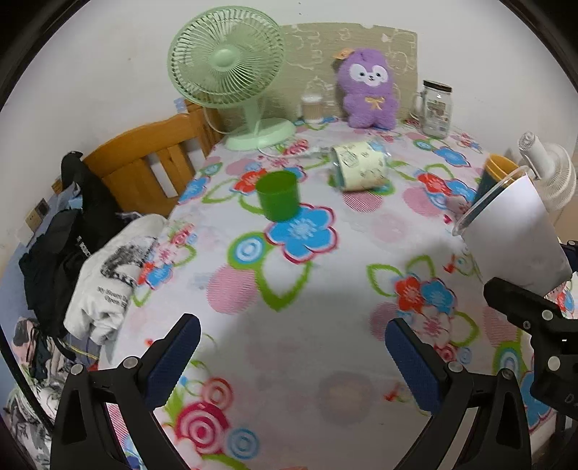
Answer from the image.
Turn the image a quarter turn counterclockwise. Which of the small solid green cup at (281, 182) or the green fan at (215, 69) would then be further left? The green fan
If y grows downward from the top of the photo, does the small solid green cup at (281, 182) have a bigger y than the green fan at (215, 69)? Yes
